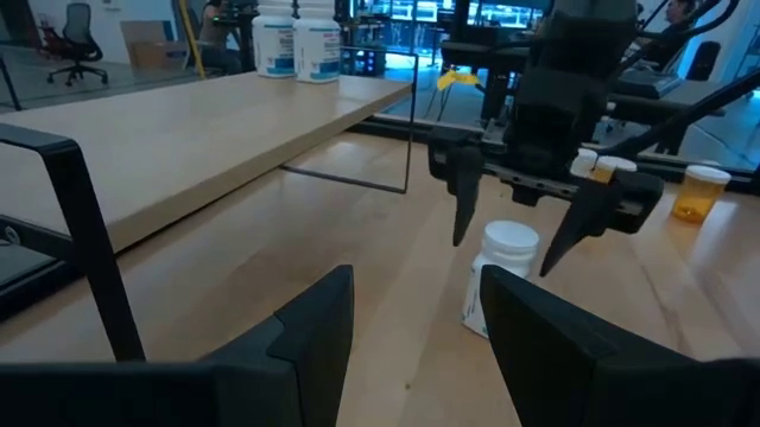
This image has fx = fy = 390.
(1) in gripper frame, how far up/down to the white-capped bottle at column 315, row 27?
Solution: 10.5 centimeters up
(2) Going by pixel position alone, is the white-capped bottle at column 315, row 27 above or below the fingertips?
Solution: above
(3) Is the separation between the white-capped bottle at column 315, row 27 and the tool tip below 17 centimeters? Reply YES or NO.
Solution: NO
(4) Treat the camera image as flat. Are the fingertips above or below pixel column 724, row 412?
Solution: above
